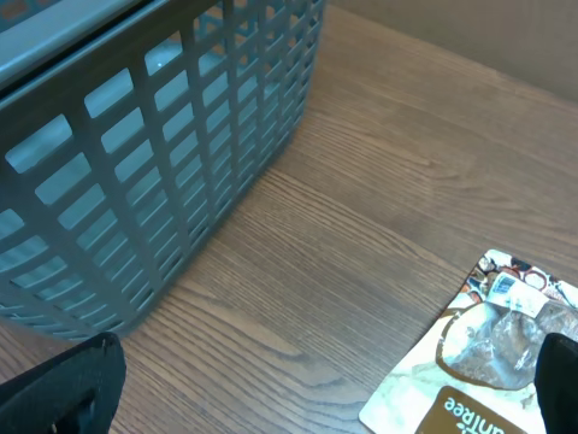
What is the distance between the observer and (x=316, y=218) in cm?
42.6

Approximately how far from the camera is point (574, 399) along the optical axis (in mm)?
71

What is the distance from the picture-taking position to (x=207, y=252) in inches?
15.79

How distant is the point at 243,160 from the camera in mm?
357

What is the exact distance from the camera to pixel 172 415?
12.55 inches

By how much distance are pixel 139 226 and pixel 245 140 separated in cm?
12.2

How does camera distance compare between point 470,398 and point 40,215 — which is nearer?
point 40,215

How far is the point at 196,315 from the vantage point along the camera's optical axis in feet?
1.198

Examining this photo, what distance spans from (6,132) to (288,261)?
284 mm

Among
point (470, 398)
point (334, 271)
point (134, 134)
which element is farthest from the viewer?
point (334, 271)

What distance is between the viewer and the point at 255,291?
379 millimetres

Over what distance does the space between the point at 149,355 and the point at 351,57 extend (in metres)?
0.492

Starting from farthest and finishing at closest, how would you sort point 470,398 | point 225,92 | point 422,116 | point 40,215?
1. point 422,116
2. point 470,398
3. point 225,92
4. point 40,215

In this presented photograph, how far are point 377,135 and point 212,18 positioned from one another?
1.071 ft

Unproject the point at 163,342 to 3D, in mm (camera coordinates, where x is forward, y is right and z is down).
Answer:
(351, -109, 110)

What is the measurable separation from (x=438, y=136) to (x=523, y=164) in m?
0.113

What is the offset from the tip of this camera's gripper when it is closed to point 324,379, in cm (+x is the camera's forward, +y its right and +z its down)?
(23.8, 2.3, 10.5)

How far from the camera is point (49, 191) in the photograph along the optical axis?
182mm

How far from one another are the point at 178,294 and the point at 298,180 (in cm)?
18.1

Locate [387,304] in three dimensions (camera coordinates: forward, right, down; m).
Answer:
(0.371, 0.095, 0.084)

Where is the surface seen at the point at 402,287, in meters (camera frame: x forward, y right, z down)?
(0.381, 0.114, 0.070)

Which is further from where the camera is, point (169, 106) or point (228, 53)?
point (228, 53)

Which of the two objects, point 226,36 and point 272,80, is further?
point 272,80

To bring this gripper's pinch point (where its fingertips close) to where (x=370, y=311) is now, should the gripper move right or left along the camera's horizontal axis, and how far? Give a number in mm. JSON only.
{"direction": "right", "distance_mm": 70}

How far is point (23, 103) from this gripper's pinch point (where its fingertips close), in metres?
0.127

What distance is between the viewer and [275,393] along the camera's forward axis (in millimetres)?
327

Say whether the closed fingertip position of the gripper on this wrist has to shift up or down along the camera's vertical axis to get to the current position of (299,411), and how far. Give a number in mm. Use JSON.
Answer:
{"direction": "down", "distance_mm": 126}
